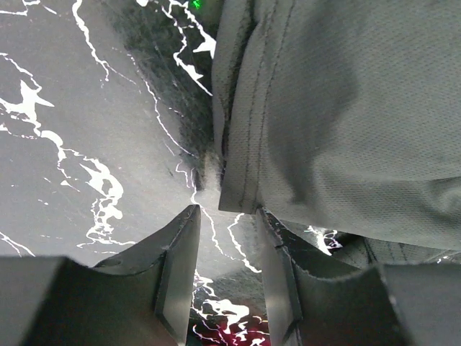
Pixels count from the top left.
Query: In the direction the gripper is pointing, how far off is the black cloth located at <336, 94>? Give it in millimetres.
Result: 17
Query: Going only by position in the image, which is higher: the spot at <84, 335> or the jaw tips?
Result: the jaw tips
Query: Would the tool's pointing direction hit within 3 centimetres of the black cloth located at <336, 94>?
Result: no
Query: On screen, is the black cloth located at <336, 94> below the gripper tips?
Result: no
